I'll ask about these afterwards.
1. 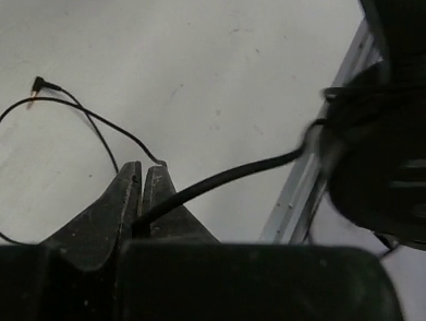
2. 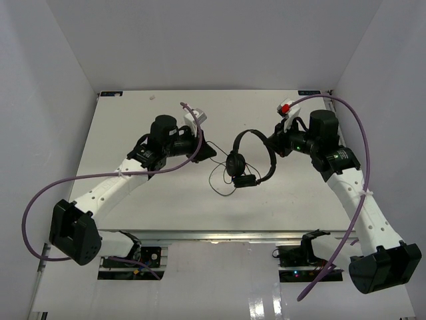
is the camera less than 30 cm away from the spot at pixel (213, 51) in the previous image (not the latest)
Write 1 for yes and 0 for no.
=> 0
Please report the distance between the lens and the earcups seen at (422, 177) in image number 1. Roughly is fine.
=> Around 15 cm
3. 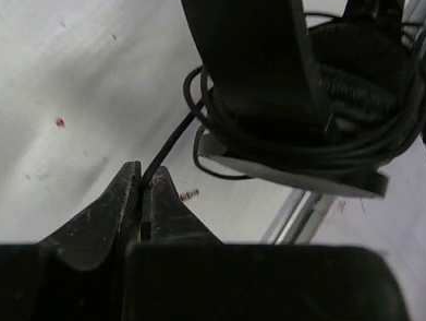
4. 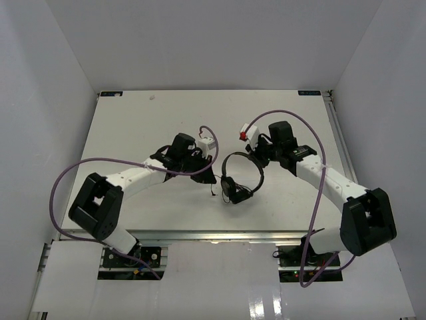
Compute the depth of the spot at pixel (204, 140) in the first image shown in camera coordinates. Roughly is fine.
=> Around 43 cm
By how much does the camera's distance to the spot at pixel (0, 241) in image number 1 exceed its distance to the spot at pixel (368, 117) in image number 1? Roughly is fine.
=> Around 18 cm
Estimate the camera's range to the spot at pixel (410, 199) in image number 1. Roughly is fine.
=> Around 16 cm
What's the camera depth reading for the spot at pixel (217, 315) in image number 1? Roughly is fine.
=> Around 3 cm
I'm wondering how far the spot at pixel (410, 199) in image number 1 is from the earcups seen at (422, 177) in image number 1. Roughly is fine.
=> Around 1 cm
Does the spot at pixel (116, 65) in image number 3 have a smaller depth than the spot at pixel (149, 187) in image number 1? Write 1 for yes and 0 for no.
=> 0
